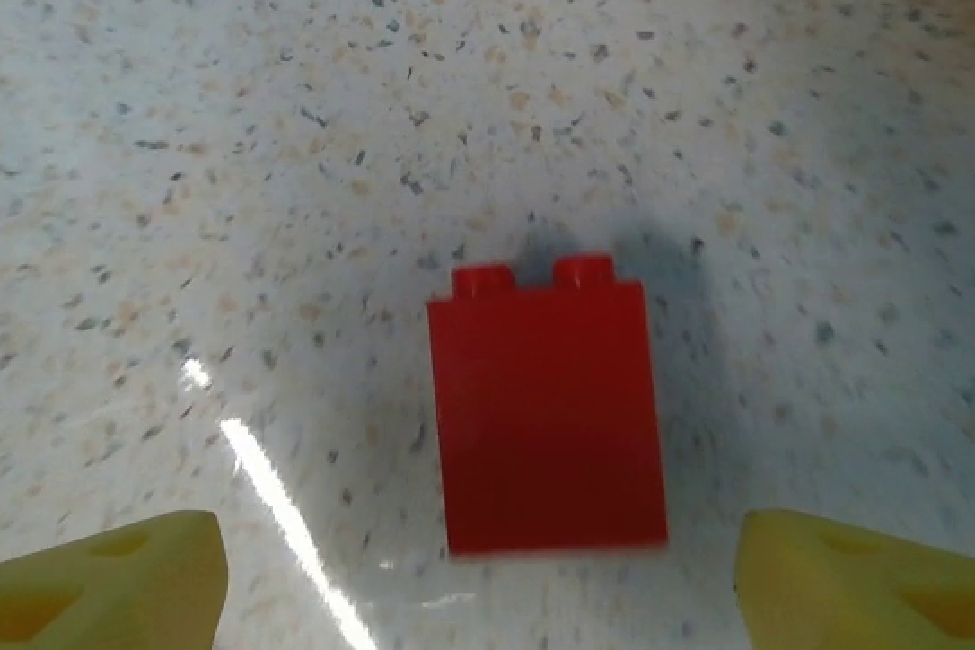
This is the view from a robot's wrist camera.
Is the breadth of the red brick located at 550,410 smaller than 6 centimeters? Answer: Yep.
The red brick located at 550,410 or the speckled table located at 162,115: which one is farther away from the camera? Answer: The speckled table.
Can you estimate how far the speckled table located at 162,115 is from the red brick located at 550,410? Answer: 10.0 centimeters.
